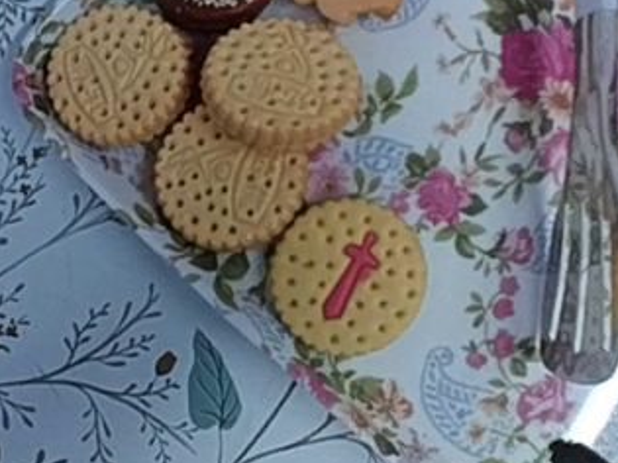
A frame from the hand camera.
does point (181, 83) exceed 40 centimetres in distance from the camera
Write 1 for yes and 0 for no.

0

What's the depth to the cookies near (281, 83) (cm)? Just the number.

19.5

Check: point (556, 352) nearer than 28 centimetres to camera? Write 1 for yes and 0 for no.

1

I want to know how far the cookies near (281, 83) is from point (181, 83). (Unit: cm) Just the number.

3.4

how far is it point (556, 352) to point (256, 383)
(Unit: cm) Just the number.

9.5

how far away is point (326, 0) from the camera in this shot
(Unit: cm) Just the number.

20.4

